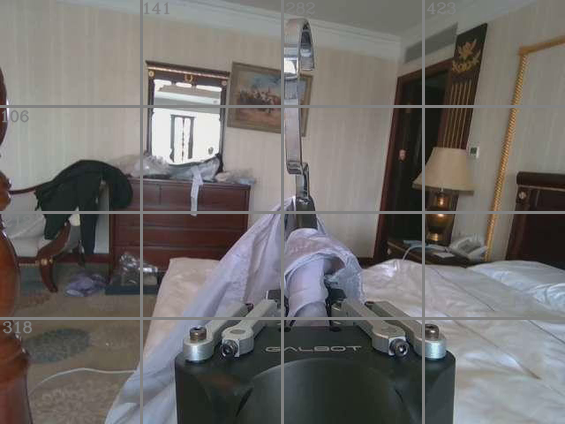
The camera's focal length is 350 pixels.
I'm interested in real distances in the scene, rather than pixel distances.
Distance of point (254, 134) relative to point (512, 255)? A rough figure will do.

2.5 m

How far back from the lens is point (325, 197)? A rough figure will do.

3.9 m

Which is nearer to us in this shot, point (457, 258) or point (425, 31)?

point (457, 258)

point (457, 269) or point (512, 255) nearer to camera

point (457, 269)

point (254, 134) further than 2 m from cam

yes

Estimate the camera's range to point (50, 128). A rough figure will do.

3.1 m

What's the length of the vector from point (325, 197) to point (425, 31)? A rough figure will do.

1.9 m

